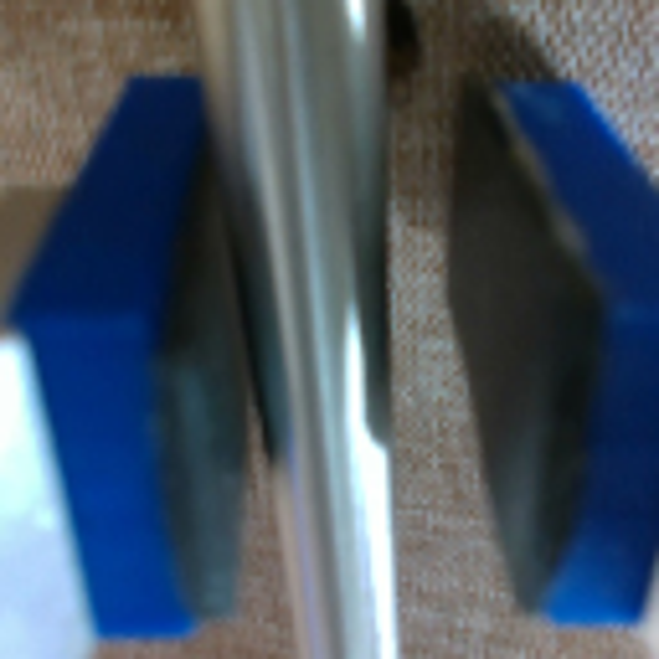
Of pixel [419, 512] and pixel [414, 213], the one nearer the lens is pixel [414, 213].
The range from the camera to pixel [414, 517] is 10.6 centimeters.
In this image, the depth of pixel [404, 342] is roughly 9.1 centimeters.
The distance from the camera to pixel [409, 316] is 8.9 centimeters.
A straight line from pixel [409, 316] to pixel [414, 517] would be 3.0 centimeters long.
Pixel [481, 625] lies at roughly 11.4 centimeters from the camera.
